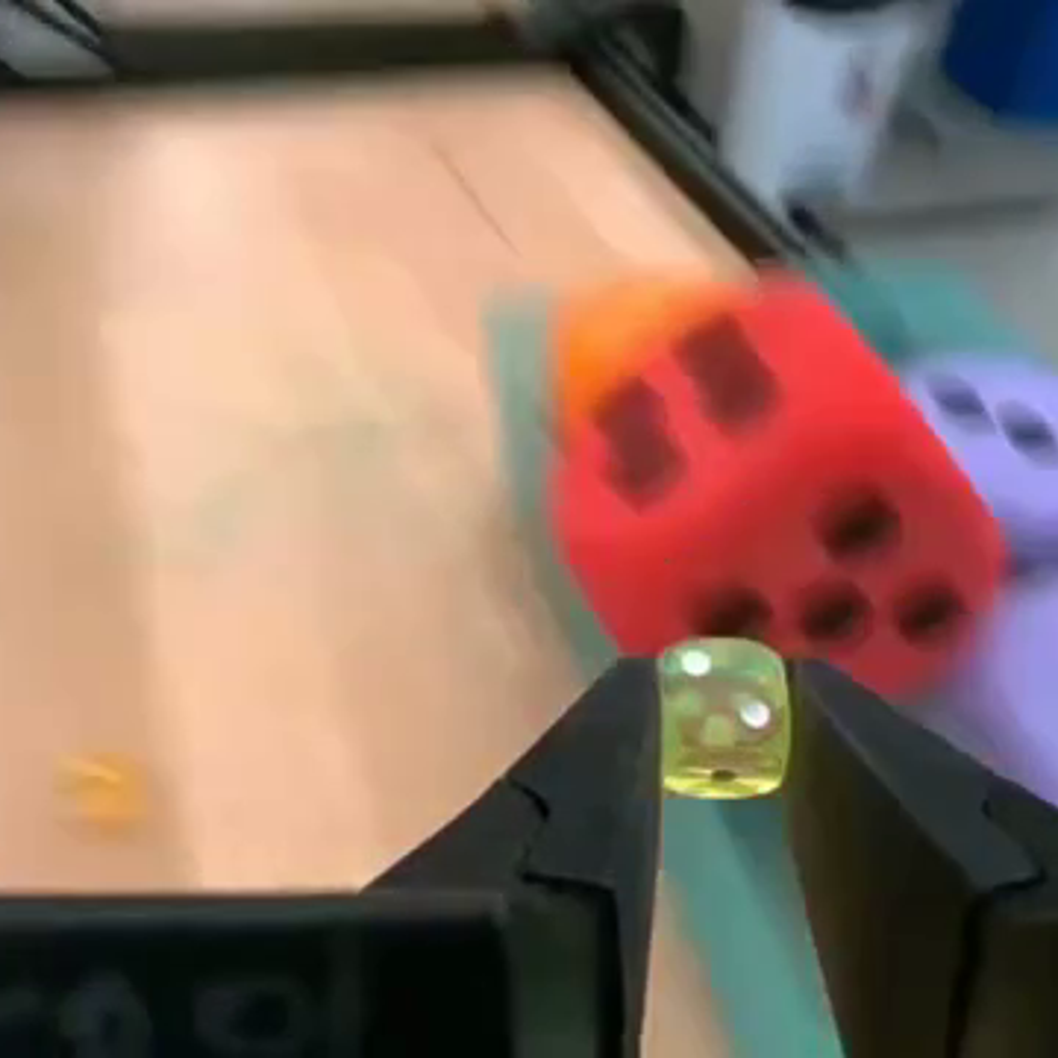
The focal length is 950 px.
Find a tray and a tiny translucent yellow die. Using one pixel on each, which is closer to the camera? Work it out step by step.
Tray: at (753, 906), depth ≈ 25.6 cm
Tiny translucent yellow die: at (721, 721), depth ≈ 10.0 cm
Compare the depths: 10.0 < 25.6
Closer: tiny translucent yellow die
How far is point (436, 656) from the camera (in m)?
0.300
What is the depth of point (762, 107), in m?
2.069
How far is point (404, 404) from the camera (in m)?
0.381
